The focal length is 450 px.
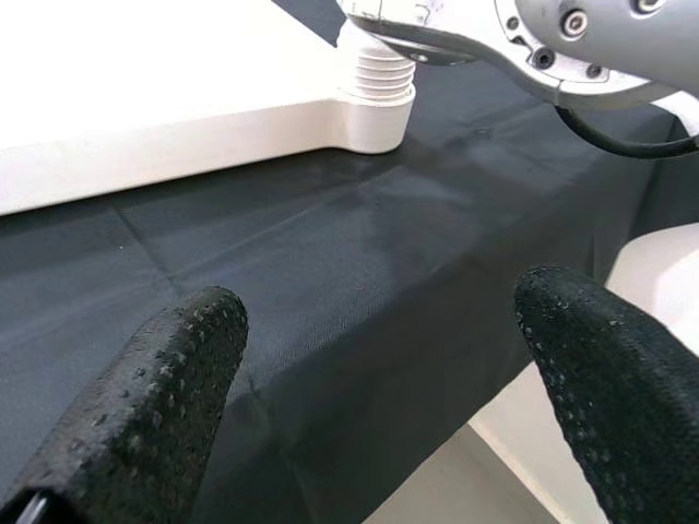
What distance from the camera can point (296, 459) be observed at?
17.6cm

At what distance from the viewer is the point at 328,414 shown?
0.185 m

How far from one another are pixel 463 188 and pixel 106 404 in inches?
10.04

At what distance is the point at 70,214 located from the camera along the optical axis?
0.229m

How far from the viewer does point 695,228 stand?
1.378 ft

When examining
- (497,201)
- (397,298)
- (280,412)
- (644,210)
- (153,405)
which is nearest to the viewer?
(153,405)

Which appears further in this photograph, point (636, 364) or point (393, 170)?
point (393, 170)

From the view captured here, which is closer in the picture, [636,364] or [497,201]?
[636,364]

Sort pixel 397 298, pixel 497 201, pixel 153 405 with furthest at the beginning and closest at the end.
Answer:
pixel 497 201 → pixel 397 298 → pixel 153 405

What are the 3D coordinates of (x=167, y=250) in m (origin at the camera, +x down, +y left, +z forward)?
(-0.002, 0.087, 0.218)

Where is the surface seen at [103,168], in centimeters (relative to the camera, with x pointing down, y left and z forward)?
(-4.3, 12.2, 22.5)

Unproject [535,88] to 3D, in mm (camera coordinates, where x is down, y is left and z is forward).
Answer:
(-59, -68, 158)

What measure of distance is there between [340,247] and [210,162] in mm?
94

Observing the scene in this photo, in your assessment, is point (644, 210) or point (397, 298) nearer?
point (397, 298)

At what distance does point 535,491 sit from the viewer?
2.455ft

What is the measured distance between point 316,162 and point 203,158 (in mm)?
71

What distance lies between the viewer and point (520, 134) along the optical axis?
0.344 metres

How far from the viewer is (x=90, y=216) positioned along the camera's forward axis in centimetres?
23.0

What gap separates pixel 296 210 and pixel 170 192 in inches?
2.78

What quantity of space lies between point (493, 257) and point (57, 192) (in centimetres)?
22.9

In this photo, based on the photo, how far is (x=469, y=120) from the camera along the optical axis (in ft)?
1.162

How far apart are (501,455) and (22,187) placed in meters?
0.811

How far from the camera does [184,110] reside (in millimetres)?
238
